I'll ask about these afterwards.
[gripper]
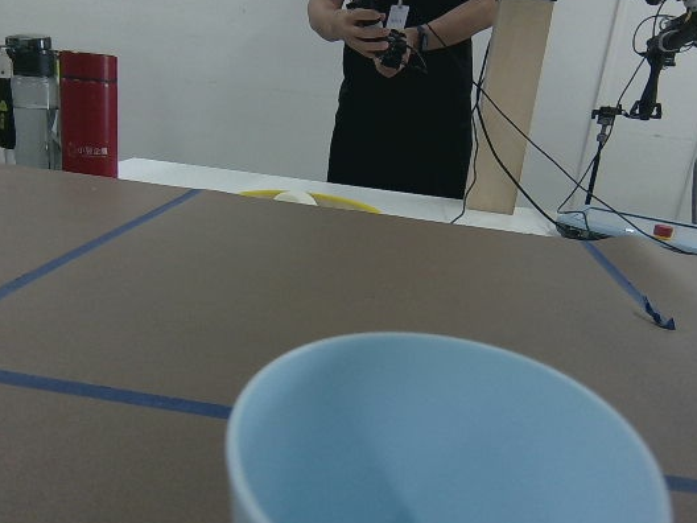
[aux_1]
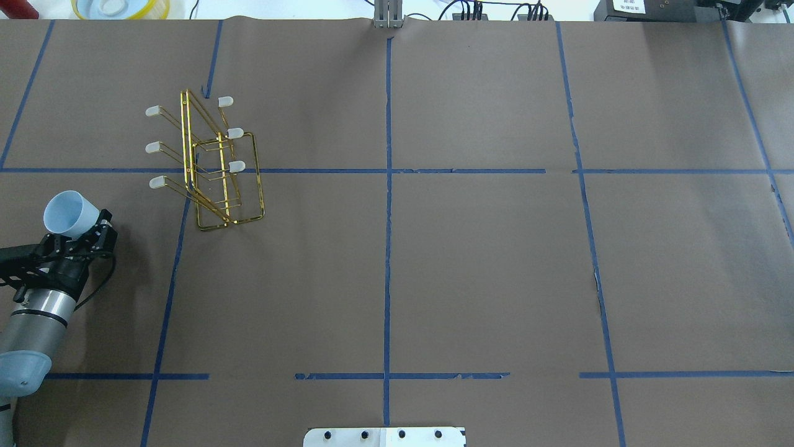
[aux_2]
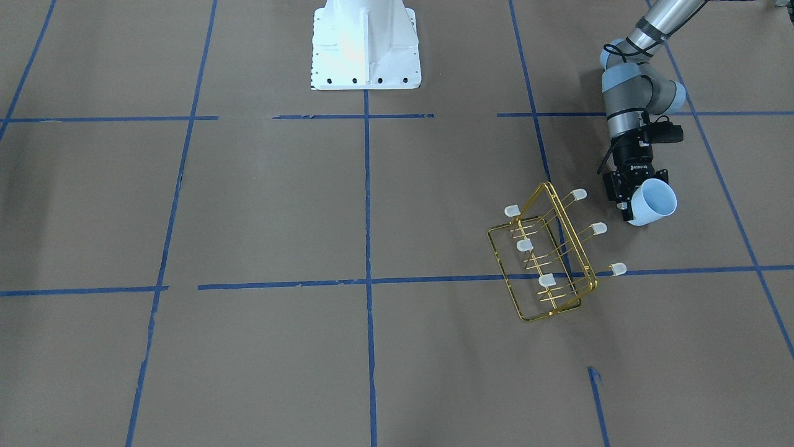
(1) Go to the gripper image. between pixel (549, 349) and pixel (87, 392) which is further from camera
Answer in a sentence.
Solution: Pixel (549, 349) is more distant.
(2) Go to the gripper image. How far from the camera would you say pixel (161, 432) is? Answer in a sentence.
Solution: I'd say 0.245 m.
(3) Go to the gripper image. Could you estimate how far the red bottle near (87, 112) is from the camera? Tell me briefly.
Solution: Maybe 0.718 m.
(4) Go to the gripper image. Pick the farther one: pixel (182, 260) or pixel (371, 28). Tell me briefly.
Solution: Pixel (371, 28).
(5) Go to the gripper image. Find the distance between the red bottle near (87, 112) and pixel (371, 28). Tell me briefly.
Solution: Roughly 0.802 m in a straight line.
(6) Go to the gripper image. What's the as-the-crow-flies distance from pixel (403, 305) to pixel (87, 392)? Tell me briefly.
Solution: Best guess: 0.204 m.
